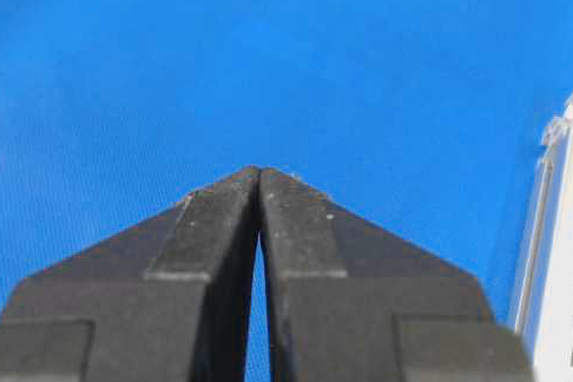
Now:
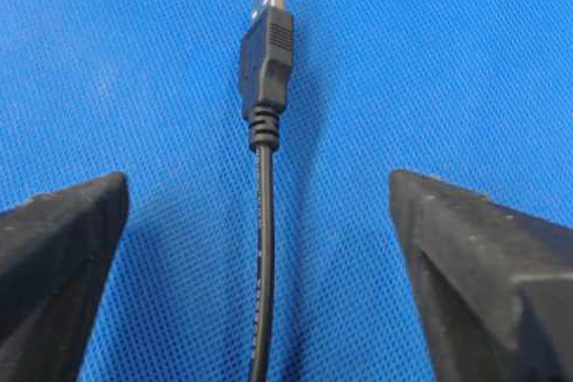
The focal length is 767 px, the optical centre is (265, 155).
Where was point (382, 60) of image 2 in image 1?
hidden
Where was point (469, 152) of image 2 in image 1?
hidden
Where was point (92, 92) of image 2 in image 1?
[77, 242]
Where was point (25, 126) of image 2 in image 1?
[23, 258]
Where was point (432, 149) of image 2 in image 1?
hidden
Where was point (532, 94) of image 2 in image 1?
hidden
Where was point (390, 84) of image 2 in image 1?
hidden
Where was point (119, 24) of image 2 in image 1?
[106, 195]
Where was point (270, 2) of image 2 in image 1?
hidden
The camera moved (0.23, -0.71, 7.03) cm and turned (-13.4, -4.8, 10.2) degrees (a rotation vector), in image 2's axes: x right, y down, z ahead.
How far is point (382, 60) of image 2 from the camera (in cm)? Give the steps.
In image 1: hidden, so can't triangulate
Estimated depth ≈ 19.5 cm
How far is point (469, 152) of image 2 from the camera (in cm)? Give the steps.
In image 1: hidden, so can't triangulate
Estimated depth ≈ 18.4 cm
